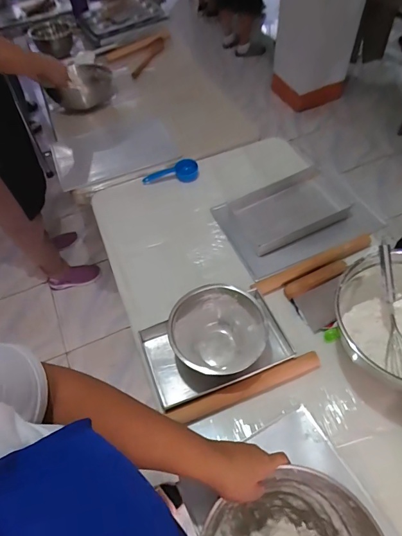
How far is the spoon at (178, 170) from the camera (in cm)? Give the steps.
Edge pixels: (143, 178), (198, 176)
Real size across the line of sight ≈ 15.3 cm
Size in pixels = √((198 - 143)² + (178 - 176)²) = 55 px
Focal length ≈ 360 px
Depth = focal length · real size / size in pixels = 360 · 15.3 / 55 = 100.1 cm
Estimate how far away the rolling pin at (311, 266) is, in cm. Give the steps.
Edge pixels: (257, 290), (370, 237)
Real size across the line of sight ≈ 27.7 cm
Size in pixels = √((370 - 257)² + (290 - 237)²) = 125 px
Depth = focal length · real size / size in pixels = 360 · 27.7 / 125 = 79.8 cm
